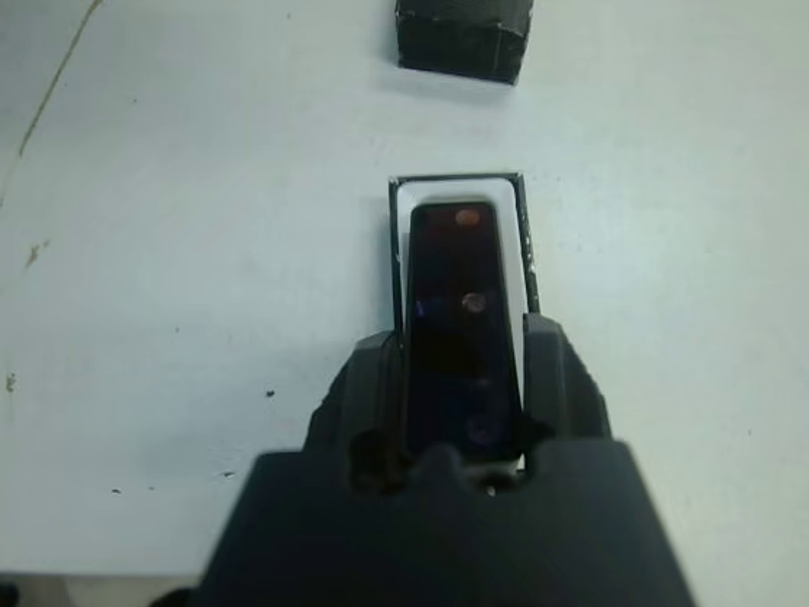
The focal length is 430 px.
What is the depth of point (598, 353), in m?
0.167
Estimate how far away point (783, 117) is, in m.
0.200
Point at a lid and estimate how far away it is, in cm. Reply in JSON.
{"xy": [467, 16], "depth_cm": 16.9}
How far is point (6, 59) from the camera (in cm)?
17.8
